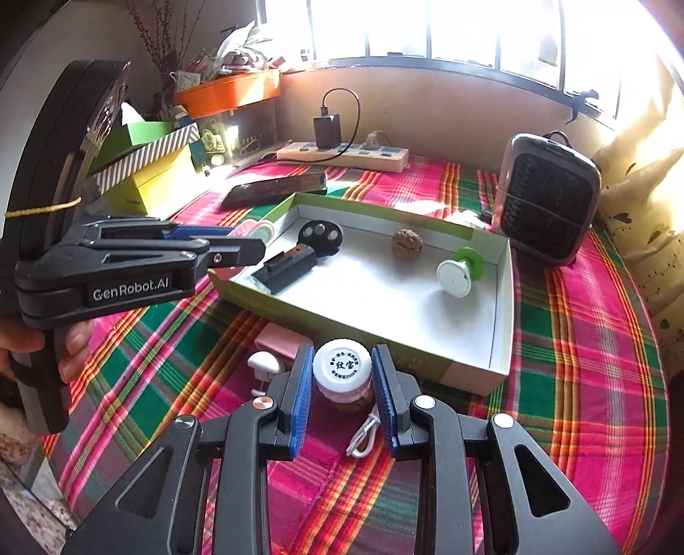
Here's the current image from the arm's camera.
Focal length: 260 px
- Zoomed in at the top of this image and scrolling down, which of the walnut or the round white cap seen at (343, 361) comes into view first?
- The walnut.
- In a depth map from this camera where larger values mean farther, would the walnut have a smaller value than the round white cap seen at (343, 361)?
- No.
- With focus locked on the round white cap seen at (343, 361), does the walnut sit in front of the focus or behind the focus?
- Behind the focus.
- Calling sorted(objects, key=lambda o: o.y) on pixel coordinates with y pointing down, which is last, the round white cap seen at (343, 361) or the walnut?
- The round white cap.
